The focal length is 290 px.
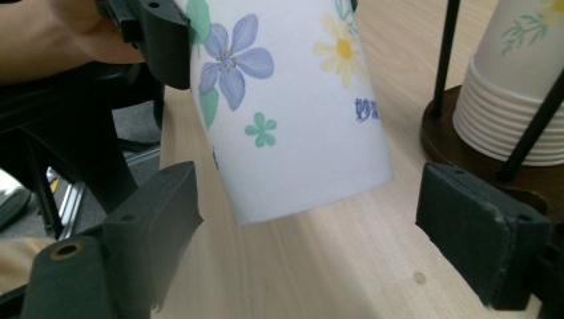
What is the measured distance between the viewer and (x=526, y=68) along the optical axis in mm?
138

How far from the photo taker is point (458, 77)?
25.3cm

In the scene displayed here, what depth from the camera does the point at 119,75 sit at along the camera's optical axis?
1.046 ft

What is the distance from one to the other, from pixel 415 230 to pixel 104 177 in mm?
420

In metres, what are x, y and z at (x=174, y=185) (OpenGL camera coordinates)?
(-0.030, -0.007, -0.081)

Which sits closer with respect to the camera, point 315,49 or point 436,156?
point 315,49

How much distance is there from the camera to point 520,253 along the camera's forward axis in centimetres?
6.3

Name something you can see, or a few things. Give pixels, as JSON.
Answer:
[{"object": "cup", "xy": [293, 100]}]

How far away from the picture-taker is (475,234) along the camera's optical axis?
0.235 feet

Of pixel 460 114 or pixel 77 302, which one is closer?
pixel 77 302

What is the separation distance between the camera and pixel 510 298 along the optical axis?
0.218ft

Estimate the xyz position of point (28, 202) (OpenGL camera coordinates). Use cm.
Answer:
(-113.4, -19.7, -128.7)

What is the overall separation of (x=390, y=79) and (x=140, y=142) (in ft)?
4.435

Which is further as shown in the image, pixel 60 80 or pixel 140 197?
pixel 60 80

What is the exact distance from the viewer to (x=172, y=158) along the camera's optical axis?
26.1 centimetres

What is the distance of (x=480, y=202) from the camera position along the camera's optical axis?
0.070 metres

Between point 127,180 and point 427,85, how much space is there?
427mm

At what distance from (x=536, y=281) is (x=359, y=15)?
383 millimetres
